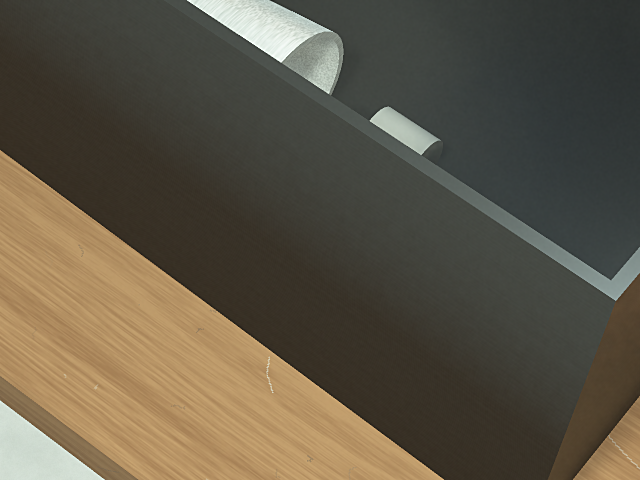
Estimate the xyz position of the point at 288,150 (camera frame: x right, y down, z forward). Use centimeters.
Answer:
(-1.0, -2.9, 50.3)

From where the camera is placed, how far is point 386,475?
0.59 metres

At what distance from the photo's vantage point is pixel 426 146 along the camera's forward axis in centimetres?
64.2

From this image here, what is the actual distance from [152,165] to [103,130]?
2.5cm

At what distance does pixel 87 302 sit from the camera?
24.67 inches

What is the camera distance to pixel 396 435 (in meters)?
0.59

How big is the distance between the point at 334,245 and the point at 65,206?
0.562ft

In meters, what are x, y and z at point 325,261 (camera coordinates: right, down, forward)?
(0.002, 0.007, 0.536)

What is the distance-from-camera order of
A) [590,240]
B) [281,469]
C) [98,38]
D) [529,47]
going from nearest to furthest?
[98,38] < [281,469] < [590,240] < [529,47]

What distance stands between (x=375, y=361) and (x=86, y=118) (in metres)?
0.14

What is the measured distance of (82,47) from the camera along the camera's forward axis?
21.73 inches

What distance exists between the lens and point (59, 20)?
1.804 feet

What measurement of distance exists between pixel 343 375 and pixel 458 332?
0.298 feet

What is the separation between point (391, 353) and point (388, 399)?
3.2 centimetres

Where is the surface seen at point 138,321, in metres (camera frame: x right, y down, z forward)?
(-0.073, 0.033, 0.623)

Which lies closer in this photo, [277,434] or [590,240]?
[277,434]

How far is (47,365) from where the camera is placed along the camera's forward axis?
61.0 centimetres

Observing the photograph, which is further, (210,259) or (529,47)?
(529,47)

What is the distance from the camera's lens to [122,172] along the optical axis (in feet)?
1.97

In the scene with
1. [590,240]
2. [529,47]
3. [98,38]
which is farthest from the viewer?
[529,47]

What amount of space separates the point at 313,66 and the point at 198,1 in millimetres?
62

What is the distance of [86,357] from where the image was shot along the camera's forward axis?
61.2 centimetres

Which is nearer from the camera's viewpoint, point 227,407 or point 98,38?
point 98,38
